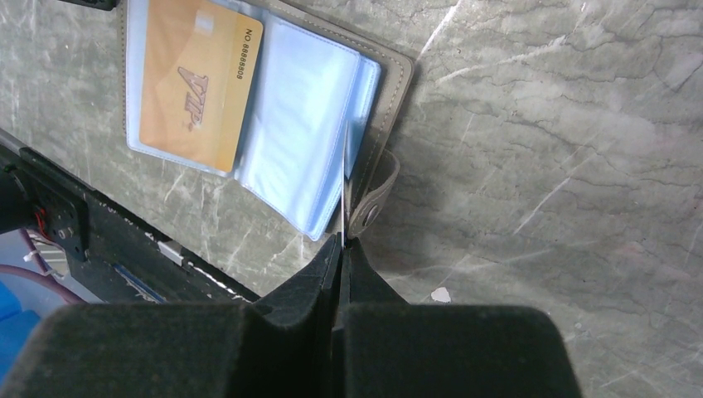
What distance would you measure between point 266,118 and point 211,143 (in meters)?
0.041

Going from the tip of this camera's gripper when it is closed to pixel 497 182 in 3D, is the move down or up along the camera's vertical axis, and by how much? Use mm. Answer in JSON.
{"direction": "up", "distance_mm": 25}

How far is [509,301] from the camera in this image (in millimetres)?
163

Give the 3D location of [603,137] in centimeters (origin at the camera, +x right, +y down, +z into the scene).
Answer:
(8.7, -2.1, 12.7)

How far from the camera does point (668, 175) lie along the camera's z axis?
0.121m

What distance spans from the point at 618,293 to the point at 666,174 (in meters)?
0.049

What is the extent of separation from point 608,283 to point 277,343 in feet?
0.480

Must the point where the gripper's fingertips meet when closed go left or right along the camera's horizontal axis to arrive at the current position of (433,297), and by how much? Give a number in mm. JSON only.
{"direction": "right", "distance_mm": 44}

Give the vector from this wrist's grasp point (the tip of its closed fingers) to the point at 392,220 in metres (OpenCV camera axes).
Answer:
(0.023, -0.007, 0.031)

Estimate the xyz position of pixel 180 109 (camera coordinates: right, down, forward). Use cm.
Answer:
(-9.9, -4.8, 19.8)

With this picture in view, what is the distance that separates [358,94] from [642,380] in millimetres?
168

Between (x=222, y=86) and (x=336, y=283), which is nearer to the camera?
(x=336, y=283)

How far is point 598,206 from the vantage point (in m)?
0.134

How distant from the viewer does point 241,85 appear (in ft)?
0.609

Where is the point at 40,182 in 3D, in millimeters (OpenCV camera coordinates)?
(-311, -14, 348)

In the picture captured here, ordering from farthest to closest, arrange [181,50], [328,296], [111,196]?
[111,196], [181,50], [328,296]

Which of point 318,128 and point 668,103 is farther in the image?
point 318,128

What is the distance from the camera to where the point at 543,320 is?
0.033m

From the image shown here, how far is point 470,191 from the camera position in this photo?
15.6 centimetres

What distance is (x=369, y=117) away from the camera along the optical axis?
0.549 ft

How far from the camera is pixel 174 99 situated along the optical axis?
0.644 ft

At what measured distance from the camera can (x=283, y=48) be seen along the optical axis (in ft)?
0.559

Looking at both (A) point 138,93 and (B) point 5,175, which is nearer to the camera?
(A) point 138,93

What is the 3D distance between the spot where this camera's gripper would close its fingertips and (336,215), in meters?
0.041

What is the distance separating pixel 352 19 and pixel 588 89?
98mm

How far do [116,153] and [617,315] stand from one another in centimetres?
34.0

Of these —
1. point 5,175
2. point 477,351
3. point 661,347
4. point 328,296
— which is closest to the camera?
point 477,351
